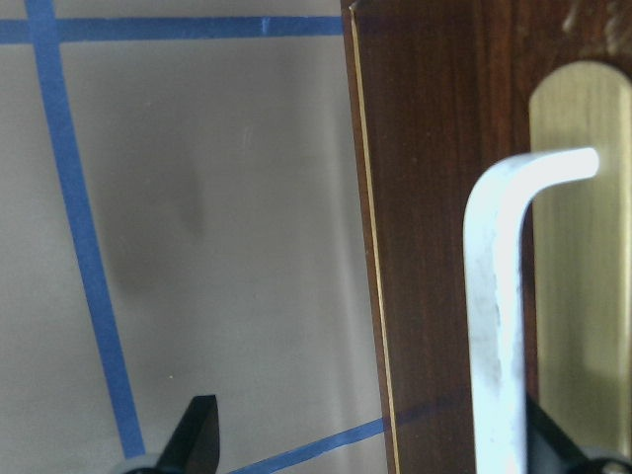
Quick one: depth of the surface at column 204, row 206?
Answer:
About 0.23 meters.
Quick one: depth of the surface at column 112, row 111?
Answer:
About 0.21 meters.
Quick one: depth of the surface at column 161, row 406?
Answer:
About 0.24 meters.
Quick one: depth of the surface at column 21, row 219?
Answer:
About 0.20 meters.
Quick one: depth of the surface at column 223, row 403?
Answer:
About 0.25 meters.
